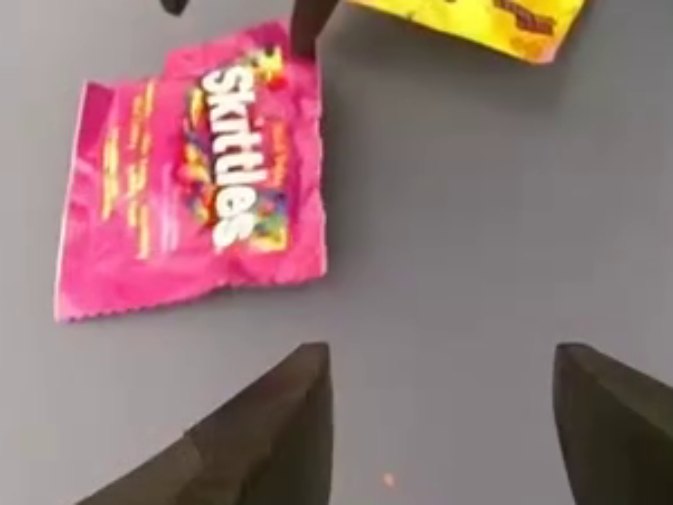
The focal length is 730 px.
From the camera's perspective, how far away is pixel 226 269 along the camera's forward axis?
0.608 ft

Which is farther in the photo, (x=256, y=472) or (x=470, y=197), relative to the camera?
(x=470, y=197)

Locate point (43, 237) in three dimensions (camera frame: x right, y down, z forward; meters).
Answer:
(-0.081, -0.004, 0.207)

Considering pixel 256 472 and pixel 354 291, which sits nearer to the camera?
pixel 256 472

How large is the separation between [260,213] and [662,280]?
0.100 m

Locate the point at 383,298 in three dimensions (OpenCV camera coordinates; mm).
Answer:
(12, 11, 178)

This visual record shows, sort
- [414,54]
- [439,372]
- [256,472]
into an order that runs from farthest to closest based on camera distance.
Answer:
1. [414,54]
2. [439,372]
3. [256,472]

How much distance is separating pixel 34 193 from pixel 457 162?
122mm

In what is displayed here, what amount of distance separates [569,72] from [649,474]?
0.148m

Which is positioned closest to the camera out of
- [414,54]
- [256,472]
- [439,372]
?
[256,472]

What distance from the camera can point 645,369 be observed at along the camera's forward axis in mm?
157

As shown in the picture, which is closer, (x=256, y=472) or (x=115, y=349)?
(x=256, y=472)

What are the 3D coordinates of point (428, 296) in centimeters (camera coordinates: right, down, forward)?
(2.3, 1.1, 17.5)

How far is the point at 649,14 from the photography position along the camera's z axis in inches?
8.03

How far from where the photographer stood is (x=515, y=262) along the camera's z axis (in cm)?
17.5

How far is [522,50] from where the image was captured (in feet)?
0.650

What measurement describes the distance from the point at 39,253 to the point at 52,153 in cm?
3.5

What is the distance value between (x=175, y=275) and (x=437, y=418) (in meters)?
0.076

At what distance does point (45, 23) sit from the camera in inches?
9.88

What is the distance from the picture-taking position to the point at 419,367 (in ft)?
0.548

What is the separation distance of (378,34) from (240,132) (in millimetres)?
54

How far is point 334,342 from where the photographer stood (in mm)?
174

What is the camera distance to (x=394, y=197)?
191mm
